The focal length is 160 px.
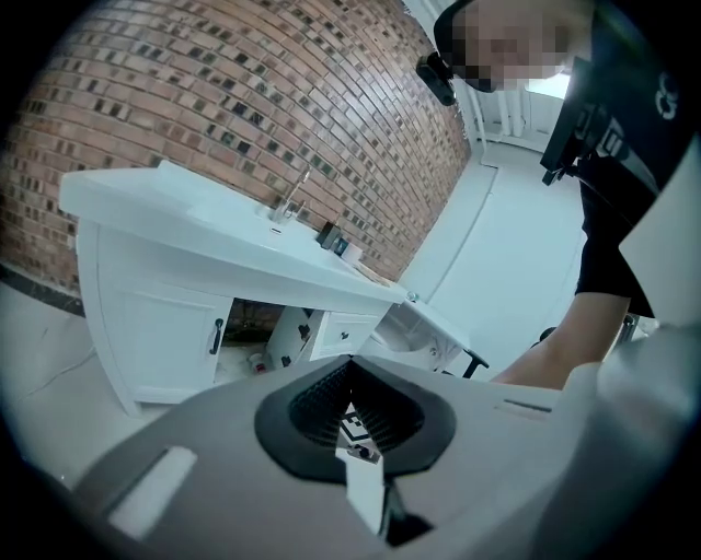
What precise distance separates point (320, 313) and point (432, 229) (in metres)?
1.558

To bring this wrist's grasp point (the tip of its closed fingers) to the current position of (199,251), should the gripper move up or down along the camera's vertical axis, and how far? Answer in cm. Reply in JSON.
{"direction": "up", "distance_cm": 9.3}

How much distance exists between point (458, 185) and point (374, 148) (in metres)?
1.285

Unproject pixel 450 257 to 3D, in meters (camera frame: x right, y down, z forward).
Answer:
(0.935, -0.187, 1.427)

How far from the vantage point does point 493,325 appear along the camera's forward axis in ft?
3.559

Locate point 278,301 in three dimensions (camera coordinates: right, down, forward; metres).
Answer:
(-0.175, 0.058, 0.374)

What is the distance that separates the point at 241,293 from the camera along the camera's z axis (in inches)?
12.19

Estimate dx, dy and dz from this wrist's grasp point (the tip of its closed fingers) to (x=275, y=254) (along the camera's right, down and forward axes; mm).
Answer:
(-143, -94, 166)

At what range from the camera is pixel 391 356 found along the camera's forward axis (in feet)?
3.257

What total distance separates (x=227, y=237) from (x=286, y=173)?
569 millimetres

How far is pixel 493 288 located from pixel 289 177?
1.642 m

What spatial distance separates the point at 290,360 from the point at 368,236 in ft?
2.905

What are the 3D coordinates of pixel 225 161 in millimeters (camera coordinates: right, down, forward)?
(-474, -435, 450)

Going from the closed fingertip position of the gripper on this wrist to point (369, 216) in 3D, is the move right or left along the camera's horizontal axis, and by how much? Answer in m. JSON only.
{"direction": "right", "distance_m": 0.106}

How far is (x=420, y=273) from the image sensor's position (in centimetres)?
158.5

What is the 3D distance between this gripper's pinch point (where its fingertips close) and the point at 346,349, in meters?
0.663

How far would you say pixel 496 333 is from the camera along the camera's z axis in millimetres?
1054

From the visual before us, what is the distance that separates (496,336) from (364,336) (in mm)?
1177

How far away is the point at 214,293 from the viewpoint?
273mm

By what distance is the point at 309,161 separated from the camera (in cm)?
64.2

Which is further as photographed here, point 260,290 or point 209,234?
point 260,290

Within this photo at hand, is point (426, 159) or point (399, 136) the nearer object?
point (399, 136)

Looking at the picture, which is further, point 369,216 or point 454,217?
point 454,217

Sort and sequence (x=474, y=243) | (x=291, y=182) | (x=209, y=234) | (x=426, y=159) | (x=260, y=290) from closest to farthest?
(x=209, y=234), (x=260, y=290), (x=291, y=182), (x=426, y=159), (x=474, y=243)

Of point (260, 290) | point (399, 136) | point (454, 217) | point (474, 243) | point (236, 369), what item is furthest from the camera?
point (454, 217)

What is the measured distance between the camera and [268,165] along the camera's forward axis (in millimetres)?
558

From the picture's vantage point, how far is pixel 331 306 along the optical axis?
497mm
